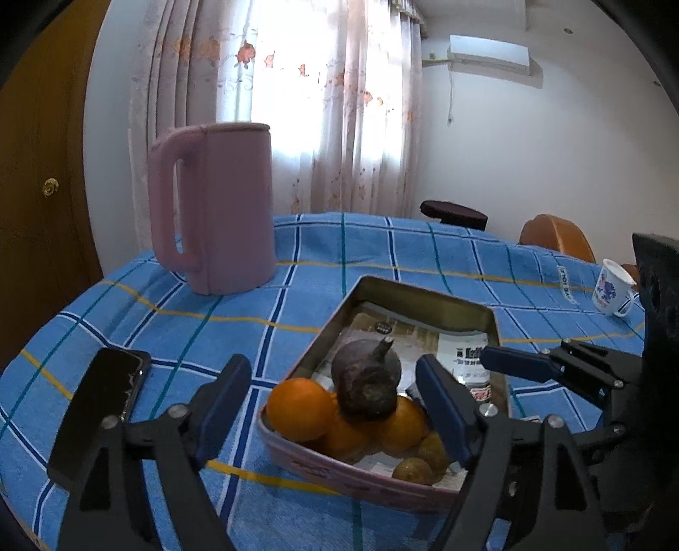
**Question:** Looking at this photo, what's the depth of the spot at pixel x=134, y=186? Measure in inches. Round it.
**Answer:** 22

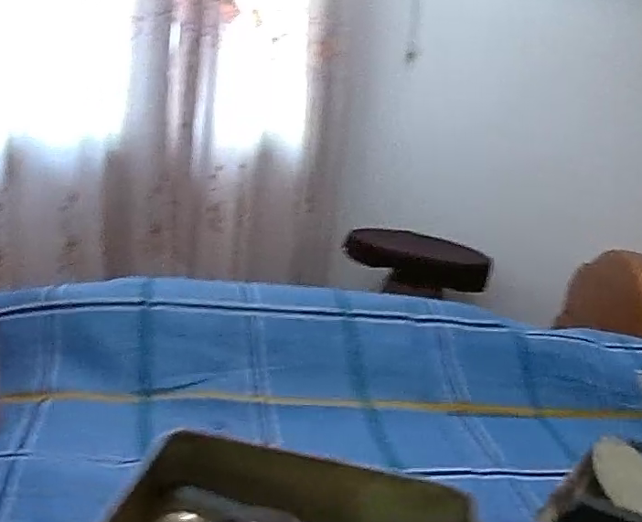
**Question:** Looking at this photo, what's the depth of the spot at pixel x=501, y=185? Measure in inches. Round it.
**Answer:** 100

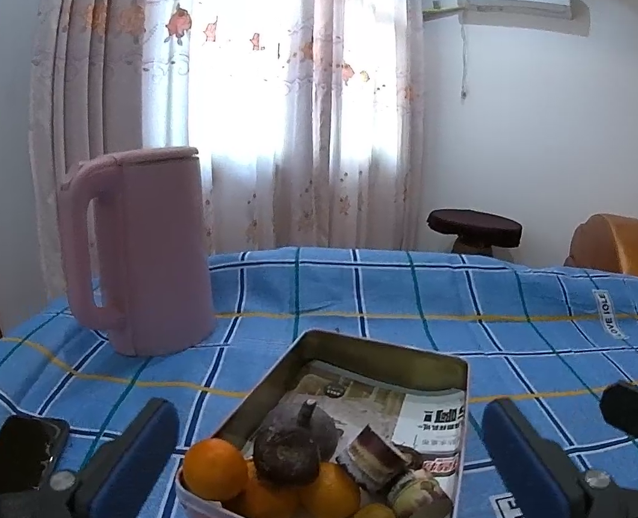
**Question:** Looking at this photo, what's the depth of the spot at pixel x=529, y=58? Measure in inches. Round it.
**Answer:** 79

